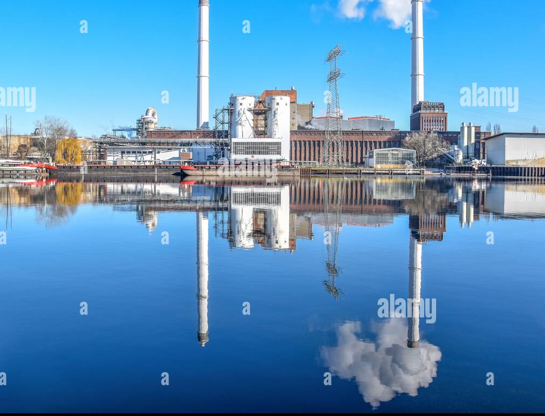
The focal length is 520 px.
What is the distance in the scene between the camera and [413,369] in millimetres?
6818

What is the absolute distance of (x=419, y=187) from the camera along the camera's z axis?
5592 cm

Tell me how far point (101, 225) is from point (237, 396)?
1712cm

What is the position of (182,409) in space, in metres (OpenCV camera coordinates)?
(-0.97, 2.15, 5.58)

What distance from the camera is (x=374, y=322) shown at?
8665 mm

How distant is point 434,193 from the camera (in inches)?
1797

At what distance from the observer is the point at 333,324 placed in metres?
8.47

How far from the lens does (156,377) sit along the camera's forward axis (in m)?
6.30

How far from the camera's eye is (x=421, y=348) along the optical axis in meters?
7.52

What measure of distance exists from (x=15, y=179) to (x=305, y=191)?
43.1m

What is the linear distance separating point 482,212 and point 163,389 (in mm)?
25457

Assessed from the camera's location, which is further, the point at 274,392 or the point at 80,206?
the point at 80,206

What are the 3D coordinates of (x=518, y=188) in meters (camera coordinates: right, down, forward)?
(25.34, -2.01, 54.85)

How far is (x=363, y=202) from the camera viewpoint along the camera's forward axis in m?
34.4

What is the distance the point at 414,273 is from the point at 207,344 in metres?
6.65

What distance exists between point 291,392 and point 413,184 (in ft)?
194

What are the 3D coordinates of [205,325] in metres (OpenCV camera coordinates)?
(-1.09, 1.89, 8.41)

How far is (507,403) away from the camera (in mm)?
5900

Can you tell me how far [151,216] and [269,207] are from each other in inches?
300

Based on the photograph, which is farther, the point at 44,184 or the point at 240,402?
the point at 44,184
